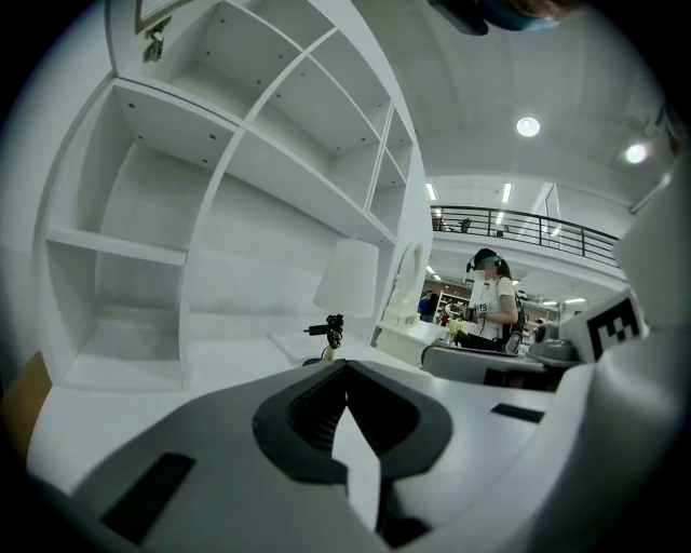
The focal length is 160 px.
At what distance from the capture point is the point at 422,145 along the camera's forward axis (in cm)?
383.6

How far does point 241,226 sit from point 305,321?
47.1 centimetres

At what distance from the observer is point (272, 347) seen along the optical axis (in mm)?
511

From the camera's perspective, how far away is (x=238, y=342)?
462 mm

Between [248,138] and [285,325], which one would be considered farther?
[285,325]

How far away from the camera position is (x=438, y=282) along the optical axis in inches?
214.82

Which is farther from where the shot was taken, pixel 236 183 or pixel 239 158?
pixel 236 183

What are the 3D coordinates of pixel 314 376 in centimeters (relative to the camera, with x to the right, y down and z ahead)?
(-1.8, 5.8, 8.7)

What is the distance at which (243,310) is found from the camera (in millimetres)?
517

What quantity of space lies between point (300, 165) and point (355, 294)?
31.3cm

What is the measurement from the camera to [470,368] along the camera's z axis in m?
0.101

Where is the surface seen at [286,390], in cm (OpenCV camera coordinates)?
(-2.8, 5.4, 6.7)

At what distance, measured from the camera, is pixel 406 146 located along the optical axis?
0.749 metres

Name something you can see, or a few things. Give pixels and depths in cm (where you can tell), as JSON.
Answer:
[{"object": "person", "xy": [496, 307]}, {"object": "black fitting", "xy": [328, 328], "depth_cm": 42.1}]

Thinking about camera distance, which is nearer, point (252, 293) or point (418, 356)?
point (252, 293)

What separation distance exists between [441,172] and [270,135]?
538.8 cm

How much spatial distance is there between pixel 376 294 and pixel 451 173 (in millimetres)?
5274

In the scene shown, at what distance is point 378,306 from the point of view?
2.500 feet
